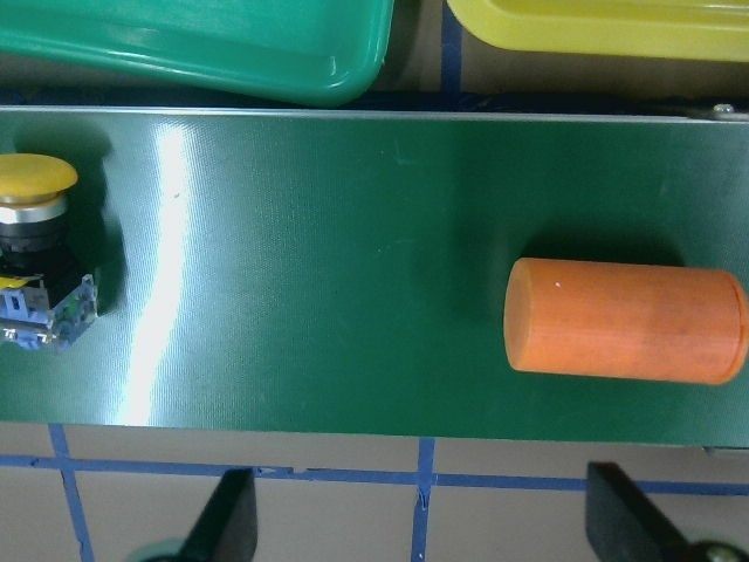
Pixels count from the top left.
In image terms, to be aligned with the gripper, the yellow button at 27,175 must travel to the right.
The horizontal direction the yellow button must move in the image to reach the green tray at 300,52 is right.
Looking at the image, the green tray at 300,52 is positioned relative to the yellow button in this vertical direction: up.
